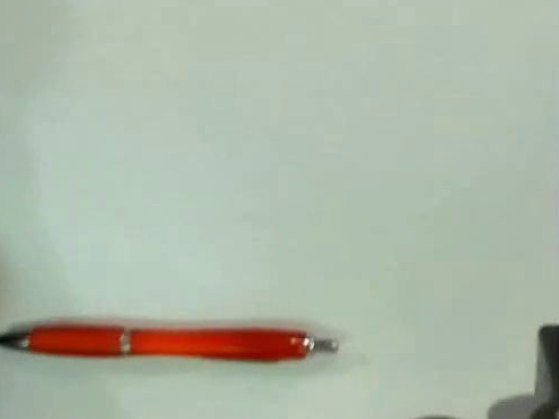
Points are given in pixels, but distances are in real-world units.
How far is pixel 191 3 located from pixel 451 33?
9.8cm

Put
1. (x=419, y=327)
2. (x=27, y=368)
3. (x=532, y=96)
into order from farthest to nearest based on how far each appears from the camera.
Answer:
(x=27, y=368), (x=419, y=327), (x=532, y=96)

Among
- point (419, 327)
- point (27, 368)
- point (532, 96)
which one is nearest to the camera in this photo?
point (532, 96)

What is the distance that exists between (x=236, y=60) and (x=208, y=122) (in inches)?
1.03

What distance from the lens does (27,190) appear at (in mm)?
360

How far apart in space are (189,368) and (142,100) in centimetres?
11.1

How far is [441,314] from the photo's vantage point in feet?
1.134

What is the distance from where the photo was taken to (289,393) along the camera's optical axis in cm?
36.2

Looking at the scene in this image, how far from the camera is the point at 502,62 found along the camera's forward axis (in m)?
0.321

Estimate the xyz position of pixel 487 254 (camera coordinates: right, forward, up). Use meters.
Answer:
(0.085, 0.337, -0.018)

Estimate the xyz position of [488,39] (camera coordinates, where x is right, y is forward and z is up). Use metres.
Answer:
(0.080, 0.320, 0.066)

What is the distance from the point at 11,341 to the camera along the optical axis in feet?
1.197

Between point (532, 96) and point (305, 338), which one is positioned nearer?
point (532, 96)

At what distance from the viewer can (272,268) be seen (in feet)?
1.155

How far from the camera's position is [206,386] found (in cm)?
36.7

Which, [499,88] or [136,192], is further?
[136,192]

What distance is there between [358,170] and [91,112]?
0.104m

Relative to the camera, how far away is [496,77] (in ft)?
1.058

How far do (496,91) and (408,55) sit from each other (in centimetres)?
3.7

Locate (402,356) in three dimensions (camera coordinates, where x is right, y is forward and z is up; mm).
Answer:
(52, 352, -63)

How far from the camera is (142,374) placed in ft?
1.213

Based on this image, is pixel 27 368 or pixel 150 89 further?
pixel 27 368

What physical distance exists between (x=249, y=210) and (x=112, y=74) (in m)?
0.071
